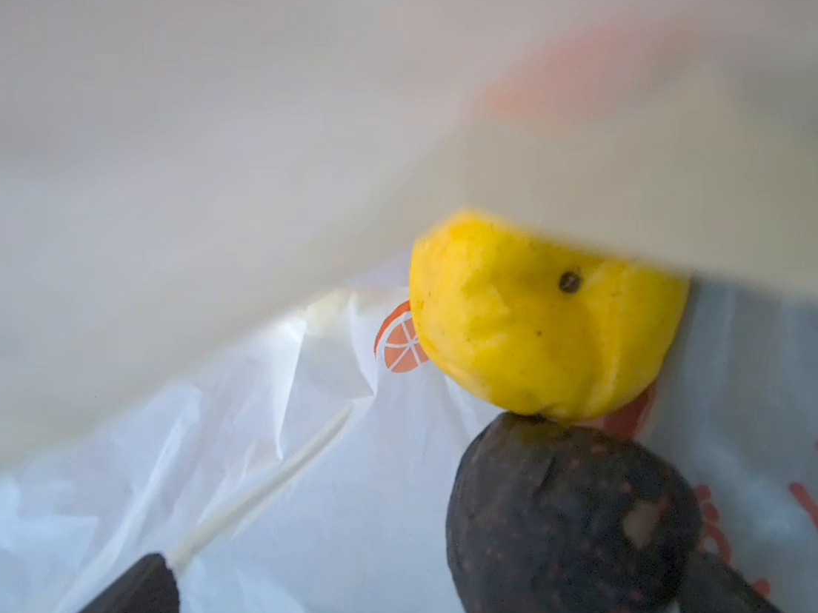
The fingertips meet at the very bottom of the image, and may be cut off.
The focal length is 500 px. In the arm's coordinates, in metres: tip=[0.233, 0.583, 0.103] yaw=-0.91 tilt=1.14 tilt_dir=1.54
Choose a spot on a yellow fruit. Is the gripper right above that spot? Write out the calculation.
Yellow fruit: at (544, 320)
Going straight down, the gripper lands at: (475, 567)
Error right in the image ≈ 0.003 m
Error up in the image ≈ 0.047 m
Image right, in the arm's axes = (cos(yaw), sin(yaw)) = (cos(-0.91), sin(-0.91)) = (0.614, -0.790)
Image up, in the arm's axes = (-sin(yaw), cos(yaw)) = (0.790, 0.614)
Move = error right * image right + error up * image up = 0.003 * (0.614, -0.790) + 0.047 * (0.790, 0.614) = (0.039, 0.026) m
New position = tip + move = (0.233, 0.583) + (0.039, 0.026) = (0.272, 0.609) m
Length of the move = sqrt(0.039^2 + 0.026^2) = 0.047 m
Lined up (within 0.02 m)? 0.047 >= 0.02, so no
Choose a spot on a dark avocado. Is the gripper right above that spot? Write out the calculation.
Dark avocado: at (576, 543)
Going straight down, the gripper lands at: (475, 567)
Error right in the image ≈ 0.016 m
Error up in the image ≈ 0.006 m
Image right, in the arm's axes = (cos(yaw), sin(yaw)) = (cos(-0.91), sin(-0.91)) = (0.614, -0.790)
Image up, in the arm's axes = (-sin(yaw), cos(yaw)) = (0.790, 0.614)
Move = error right * image right + error up * image up = 0.016 * (0.614, -0.790) + 0.006 * (0.790, 0.614) = (0.015, -0.009) m
New position = tip + move = (0.233, 0.583) + (0.015, -0.009) = (0.248, 0.574) m
Length of the move = sqrt(0.015^2 + (-0.009)^2) = 0.017 m
Lined up (within 0.02 m)? 0.017 < 0.02, so yes
